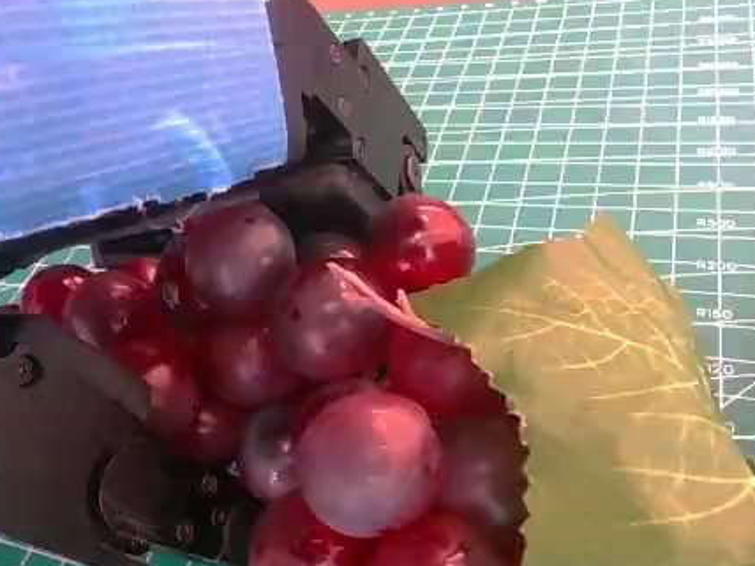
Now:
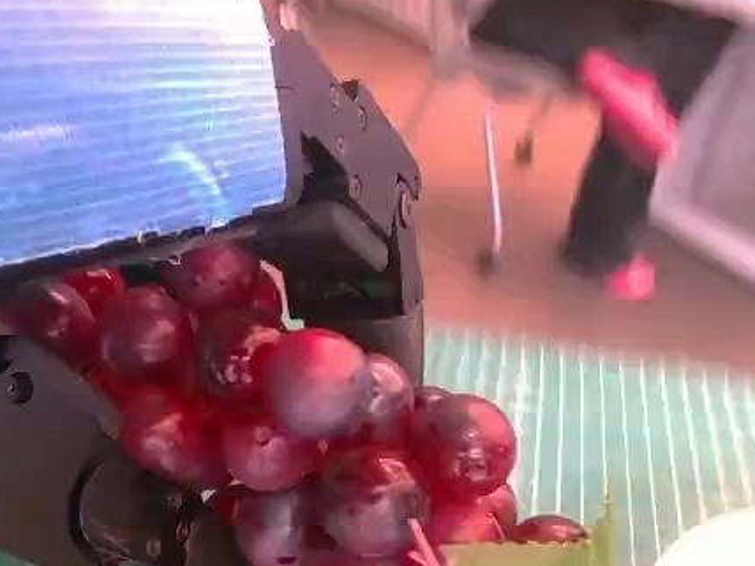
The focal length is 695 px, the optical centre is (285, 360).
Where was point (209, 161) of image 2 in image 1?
moved
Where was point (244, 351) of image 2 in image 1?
moved
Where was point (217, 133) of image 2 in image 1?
moved
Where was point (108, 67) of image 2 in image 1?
moved
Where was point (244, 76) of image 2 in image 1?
moved
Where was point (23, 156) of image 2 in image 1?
moved
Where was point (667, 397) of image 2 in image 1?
out of view
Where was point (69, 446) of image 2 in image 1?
moved
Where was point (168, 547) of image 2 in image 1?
on the gripper
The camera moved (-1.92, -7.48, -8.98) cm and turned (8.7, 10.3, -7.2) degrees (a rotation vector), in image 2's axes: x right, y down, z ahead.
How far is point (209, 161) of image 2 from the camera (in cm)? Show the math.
Match in image 1: it moved, so can't triangulate
Estimated depth ≈ 6.9 cm
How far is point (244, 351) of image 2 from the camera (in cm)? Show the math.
Match in image 1: it moved, so can't triangulate
Estimated depth ≈ 9.7 cm
